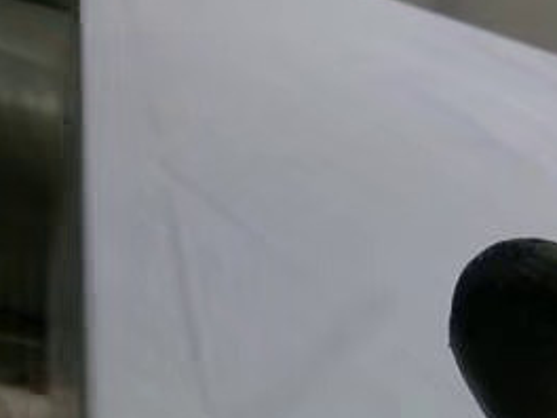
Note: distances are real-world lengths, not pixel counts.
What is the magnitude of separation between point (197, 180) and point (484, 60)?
53.9 cm

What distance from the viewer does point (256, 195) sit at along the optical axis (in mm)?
361

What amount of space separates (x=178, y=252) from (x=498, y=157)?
1.077 feet

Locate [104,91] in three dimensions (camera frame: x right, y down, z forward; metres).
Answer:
(-0.081, -0.055, 0.393)

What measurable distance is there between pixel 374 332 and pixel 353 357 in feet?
0.075

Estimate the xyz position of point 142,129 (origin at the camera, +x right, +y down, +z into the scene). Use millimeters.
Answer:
(-59, -35, 372)

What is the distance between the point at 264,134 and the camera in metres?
0.431

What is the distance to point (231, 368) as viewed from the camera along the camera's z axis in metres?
0.246

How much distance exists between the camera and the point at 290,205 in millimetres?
366

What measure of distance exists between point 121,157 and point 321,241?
87 mm

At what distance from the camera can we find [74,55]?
44.0 cm

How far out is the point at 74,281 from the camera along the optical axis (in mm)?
263

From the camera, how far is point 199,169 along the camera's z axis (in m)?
0.359

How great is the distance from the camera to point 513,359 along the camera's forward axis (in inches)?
3.76

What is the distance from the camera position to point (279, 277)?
30.5cm

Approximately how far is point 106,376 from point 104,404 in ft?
0.038

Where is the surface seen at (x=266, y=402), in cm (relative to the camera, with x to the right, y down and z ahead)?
(-0.3, 5.3, 23.9)

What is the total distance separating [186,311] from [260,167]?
0.138m
